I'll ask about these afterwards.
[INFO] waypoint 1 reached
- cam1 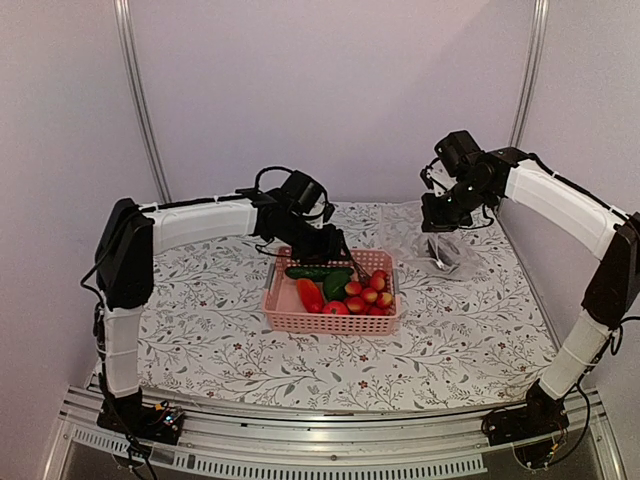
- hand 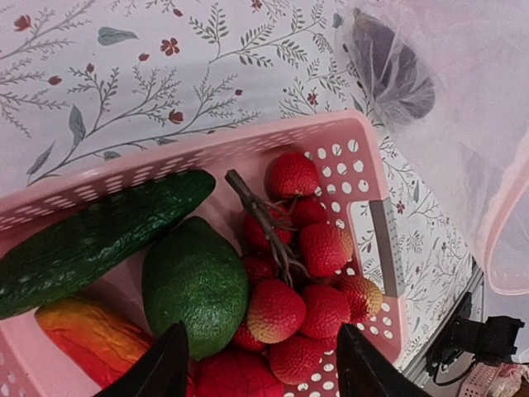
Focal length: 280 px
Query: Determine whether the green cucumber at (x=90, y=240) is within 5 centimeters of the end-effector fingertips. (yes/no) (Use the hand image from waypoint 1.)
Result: No.
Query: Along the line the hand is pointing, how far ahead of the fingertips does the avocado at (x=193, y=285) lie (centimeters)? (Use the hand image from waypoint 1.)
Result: Roughly 3.9 centimeters.
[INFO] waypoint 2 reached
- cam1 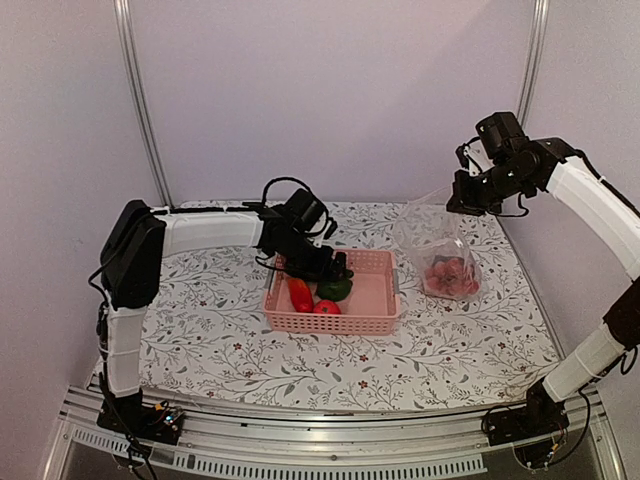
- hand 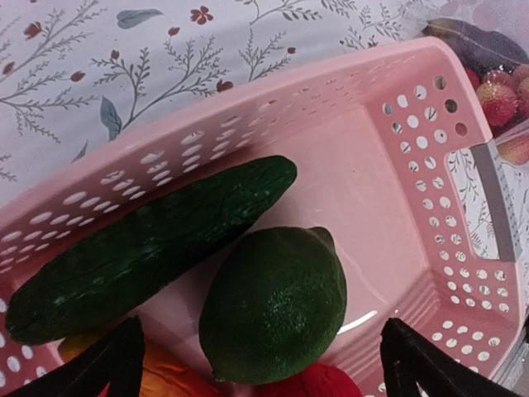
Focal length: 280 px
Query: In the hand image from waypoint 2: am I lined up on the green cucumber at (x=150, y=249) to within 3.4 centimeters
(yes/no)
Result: No.
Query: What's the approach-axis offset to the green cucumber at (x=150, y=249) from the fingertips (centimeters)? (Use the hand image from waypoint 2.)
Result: Roughly 2.8 centimeters.
